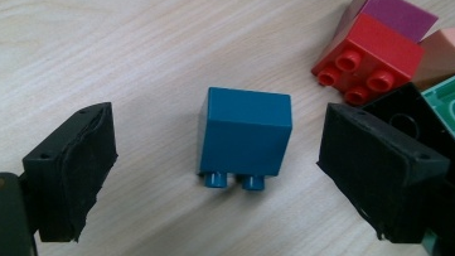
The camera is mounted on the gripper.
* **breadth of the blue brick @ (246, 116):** 1.3in
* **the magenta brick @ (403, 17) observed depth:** 5.0in
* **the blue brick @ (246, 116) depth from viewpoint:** 4.0in
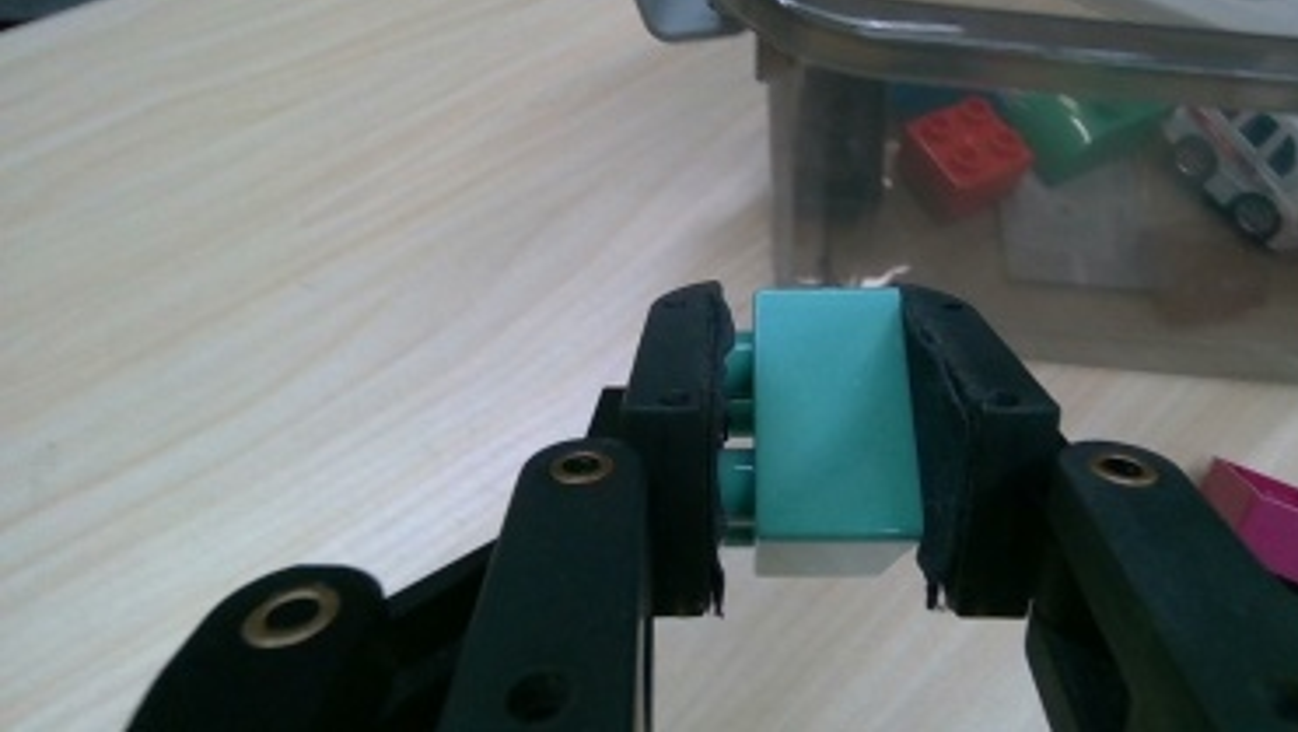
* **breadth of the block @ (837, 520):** 0.8in
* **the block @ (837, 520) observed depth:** 3.5in
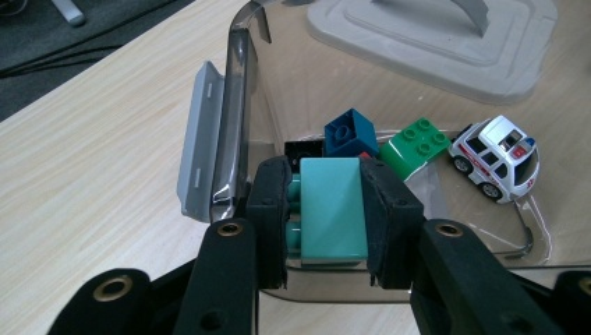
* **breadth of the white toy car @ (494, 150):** 2.4in
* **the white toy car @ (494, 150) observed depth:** 8.5in
